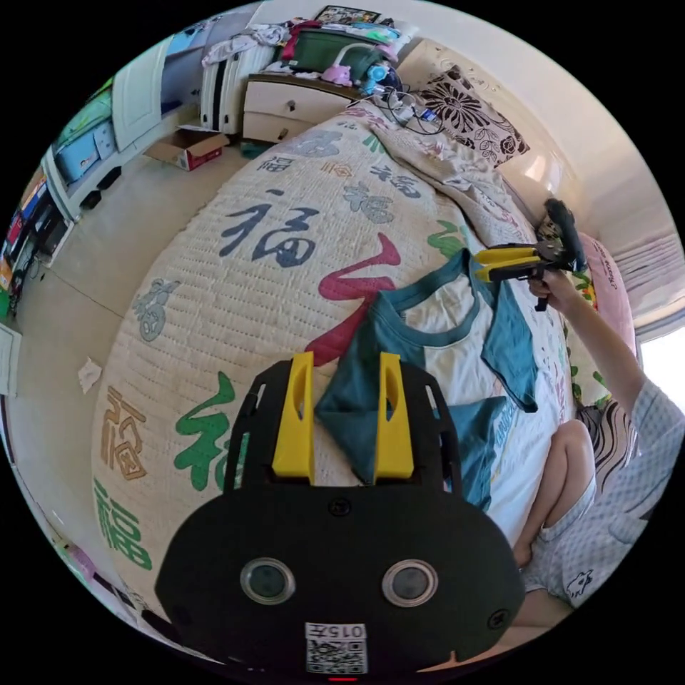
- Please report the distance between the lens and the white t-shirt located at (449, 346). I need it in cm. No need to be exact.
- The depth is 24 centimetres.
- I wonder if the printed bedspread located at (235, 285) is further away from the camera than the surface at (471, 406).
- Nope.
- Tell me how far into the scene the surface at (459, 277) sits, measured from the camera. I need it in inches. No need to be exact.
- Close to 11 inches.
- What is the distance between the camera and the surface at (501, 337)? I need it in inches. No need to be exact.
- I'd estimate 12 inches.
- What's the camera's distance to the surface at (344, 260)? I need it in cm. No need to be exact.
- Roughly 23 centimetres.
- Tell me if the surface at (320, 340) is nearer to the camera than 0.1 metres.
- Nope.
